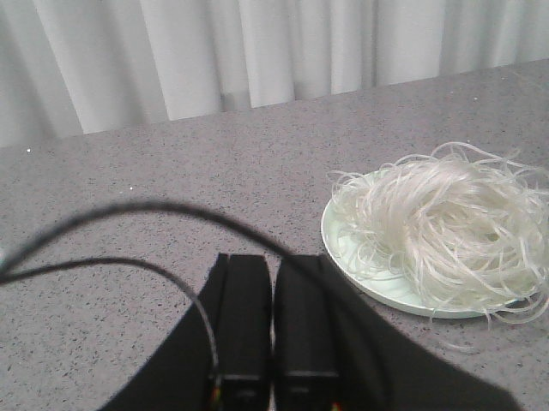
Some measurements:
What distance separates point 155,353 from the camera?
The depth is 7.3 cm.

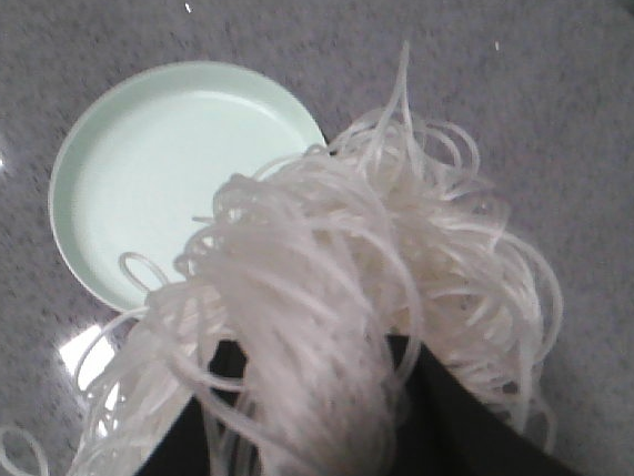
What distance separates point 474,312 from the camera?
The depth is 19.0 cm.

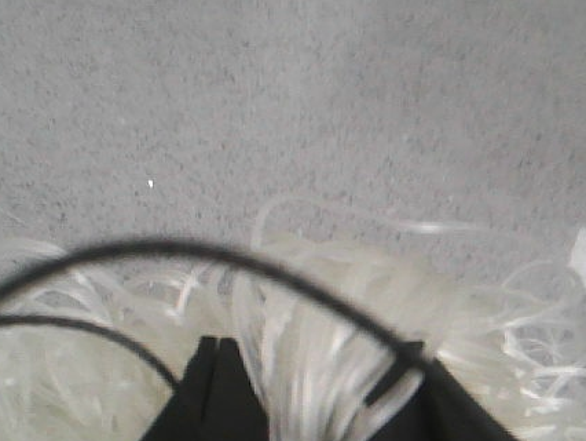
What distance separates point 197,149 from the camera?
The depth is 41.6 cm.

